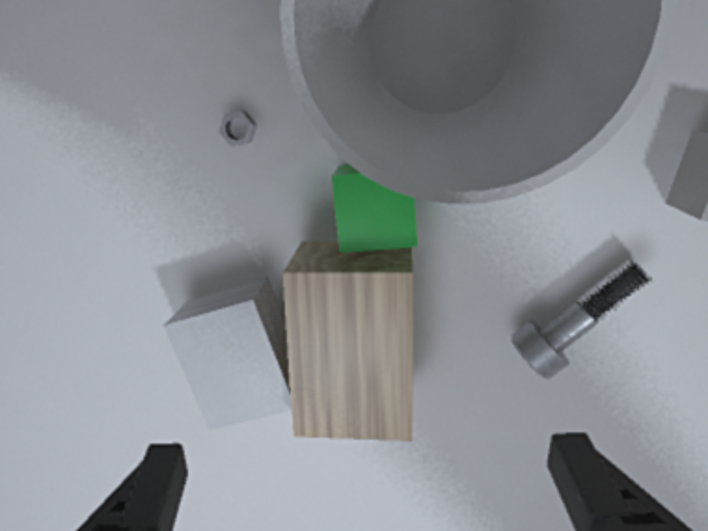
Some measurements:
What depth would a depth sensor at the camera report for the nut near (228, 131)? Measure in inches. Leave out the unit. 9.3
Could you work out the distance between the cup near (476, 34) and the block near (351, 341)? Measure in inches. Leave out the unit. 4.8
Which is farther away in this picture, the block near (351, 341) or the spot at pixel (420, 168)? block near (351, 341)
Estimate how far from the lens the cup near (476, 34) is. Measure in inches. Leave out the unit. 8.6
Give the depth of the bolt near (574, 323) relative to the camera. Measure in inches. Leave out the unit. 9.3
Depth of the spot at pixel (10, 313) from the viewer? Measure in inches. Leave out the unit. 10.8
